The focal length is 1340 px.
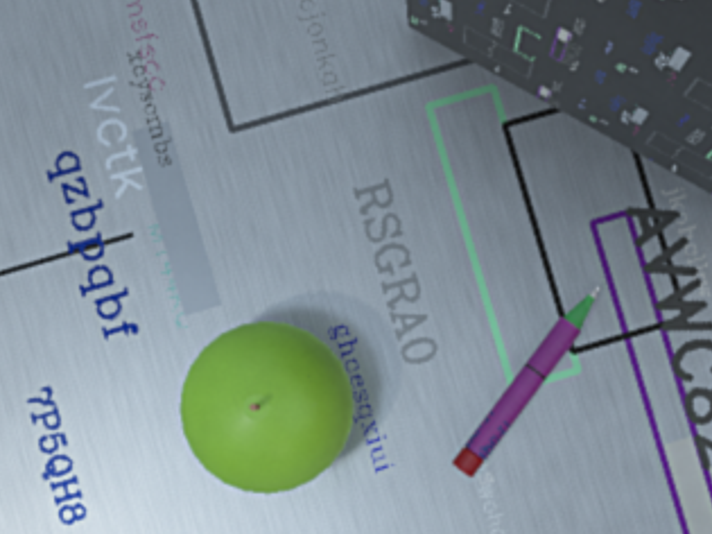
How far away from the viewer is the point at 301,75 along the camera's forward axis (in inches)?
22.23

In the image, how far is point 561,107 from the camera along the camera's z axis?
550mm

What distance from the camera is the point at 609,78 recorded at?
0.476m

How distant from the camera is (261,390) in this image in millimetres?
491

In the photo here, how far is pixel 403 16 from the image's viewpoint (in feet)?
1.852

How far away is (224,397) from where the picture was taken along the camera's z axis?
1.616ft

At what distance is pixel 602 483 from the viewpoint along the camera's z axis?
0.540 metres
